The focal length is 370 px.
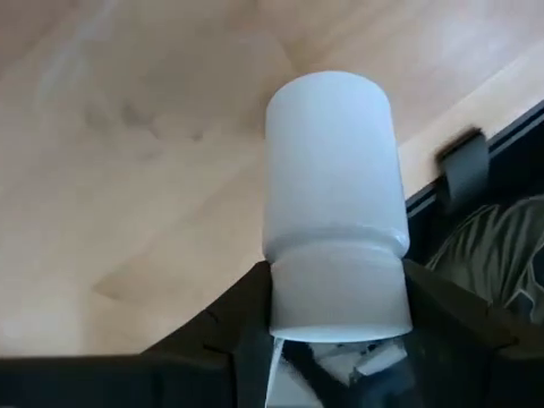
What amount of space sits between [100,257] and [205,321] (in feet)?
0.337

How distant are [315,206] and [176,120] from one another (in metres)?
0.060

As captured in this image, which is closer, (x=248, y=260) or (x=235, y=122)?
(x=235, y=122)

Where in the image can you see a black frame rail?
(520, 135)

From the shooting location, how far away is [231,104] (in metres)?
0.126

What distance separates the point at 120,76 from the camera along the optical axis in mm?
106

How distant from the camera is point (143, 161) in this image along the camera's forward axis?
0.423ft

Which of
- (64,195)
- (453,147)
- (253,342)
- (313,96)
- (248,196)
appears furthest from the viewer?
(453,147)

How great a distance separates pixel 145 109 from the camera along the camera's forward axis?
0.116 metres

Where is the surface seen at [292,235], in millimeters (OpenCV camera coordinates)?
(5, 8, 91)

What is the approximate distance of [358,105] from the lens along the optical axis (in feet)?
0.339

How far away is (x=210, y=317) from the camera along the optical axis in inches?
2.81

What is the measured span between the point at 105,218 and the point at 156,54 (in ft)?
0.215

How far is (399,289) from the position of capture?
8.6cm

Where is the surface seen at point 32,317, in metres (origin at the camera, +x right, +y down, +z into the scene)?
(-0.104, 0.050, 0.165)

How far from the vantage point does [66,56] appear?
0.097m

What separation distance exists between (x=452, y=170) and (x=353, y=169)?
0.129 m

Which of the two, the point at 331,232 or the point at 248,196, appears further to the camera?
the point at 248,196
